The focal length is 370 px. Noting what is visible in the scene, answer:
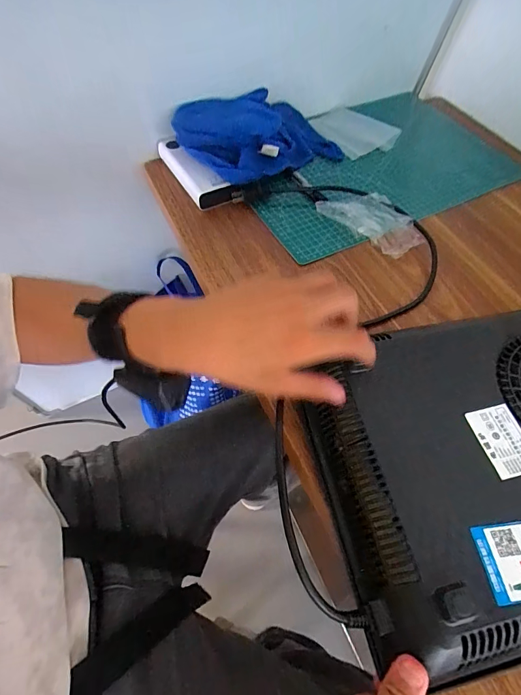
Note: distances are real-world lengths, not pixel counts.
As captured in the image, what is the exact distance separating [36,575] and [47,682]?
3.03 inches

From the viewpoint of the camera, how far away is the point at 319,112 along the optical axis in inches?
26.28

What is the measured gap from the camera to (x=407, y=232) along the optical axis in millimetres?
467

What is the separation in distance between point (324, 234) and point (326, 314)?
26.0 centimetres

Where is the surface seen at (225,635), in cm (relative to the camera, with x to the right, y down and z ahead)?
(-3.9, 32.3, 41.2)

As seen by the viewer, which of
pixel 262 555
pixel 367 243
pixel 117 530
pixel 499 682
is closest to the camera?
pixel 499 682

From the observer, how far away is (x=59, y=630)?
30.7 centimetres

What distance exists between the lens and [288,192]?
52.1 centimetres

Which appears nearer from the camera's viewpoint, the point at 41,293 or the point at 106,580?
the point at 41,293

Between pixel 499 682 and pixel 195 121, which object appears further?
pixel 195 121

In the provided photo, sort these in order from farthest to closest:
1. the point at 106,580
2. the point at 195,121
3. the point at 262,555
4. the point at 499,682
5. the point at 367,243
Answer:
the point at 262,555 > the point at 195,121 > the point at 367,243 > the point at 106,580 > the point at 499,682

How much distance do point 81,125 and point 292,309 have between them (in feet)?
1.967

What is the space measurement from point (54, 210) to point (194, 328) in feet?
2.904

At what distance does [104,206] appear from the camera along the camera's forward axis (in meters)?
0.829

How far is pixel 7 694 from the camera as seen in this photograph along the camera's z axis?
0.865ft

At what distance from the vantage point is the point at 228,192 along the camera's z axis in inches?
19.87

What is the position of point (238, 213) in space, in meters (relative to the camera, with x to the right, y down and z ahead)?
(-0.030, -0.185, 0.506)

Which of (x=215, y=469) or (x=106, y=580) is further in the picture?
(x=215, y=469)

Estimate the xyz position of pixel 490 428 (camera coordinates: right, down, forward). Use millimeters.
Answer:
(188, 66, 299)

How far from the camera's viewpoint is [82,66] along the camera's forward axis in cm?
43.7

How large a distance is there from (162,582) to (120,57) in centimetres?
54.6

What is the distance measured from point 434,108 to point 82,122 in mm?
640

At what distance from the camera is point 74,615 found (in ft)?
1.109
